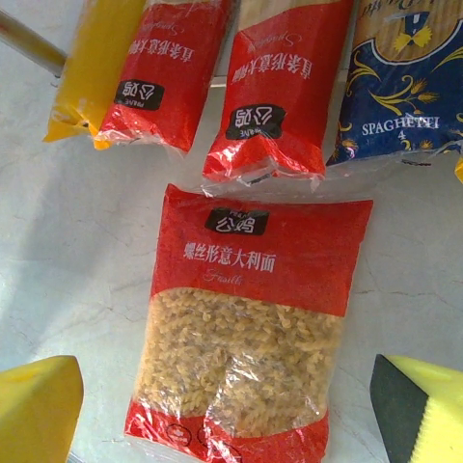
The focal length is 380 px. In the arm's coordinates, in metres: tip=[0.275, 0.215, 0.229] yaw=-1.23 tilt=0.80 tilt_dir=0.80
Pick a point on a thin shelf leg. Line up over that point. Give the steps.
Thin shelf leg: at (5, 33)
Where the gripper would land: (346, 341)
Offset right in the image ≈ -0.241 m
Offset up in the image ≈ 0.257 m
Image right, in the arm's axes = (cos(yaw), sin(yaw)) = (cos(-1.23), sin(-1.23)) = (0.334, -0.942)
Image up, in the arm's axes = (-sin(yaw), cos(yaw)) = (0.942, 0.334)
Move = offset right · image right + offset up · image up = -0.241 · (0.334, -0.942) + 0.257 · (0.942, 0.334) = (0.162, 0.313) m
Goal = tip + move = (0.275, 0.215) + (0.162, 0.313) = (0.437, 0.528) m
Distance to move = √(0.162² + 0.313²) = 0.352 m
Lined up to begin with (within 0.02 m)? 0.352 ≥ 0.02, so no
